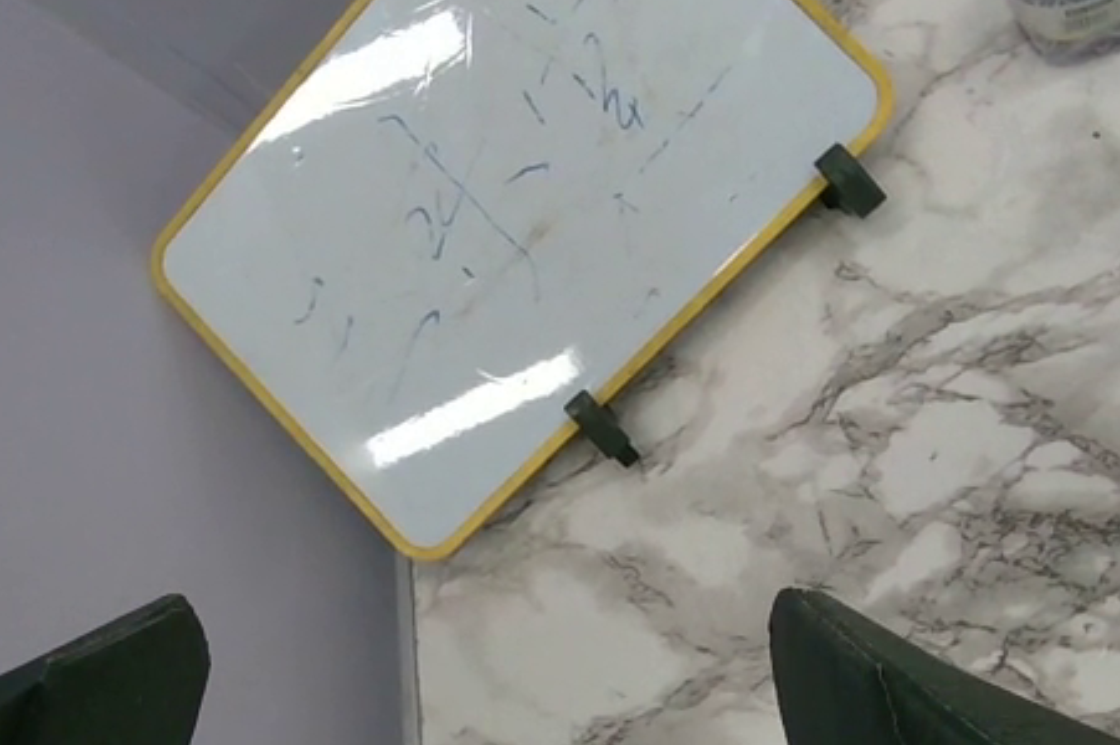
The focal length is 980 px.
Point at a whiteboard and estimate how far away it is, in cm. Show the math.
Pixel: (582, 98)
Edge pixels: (347, 16), (669, 337)
Apparent size = √((669 - 347)² + (337 - 16)²) = 455 px
Physical size ≈ 20.9 cm
Depth = focal length · physical size / apparent size = 980 · 20.9 / 455 = 45.0 cm
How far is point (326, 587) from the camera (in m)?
0.515
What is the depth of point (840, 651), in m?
0.119
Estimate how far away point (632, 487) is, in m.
0.450
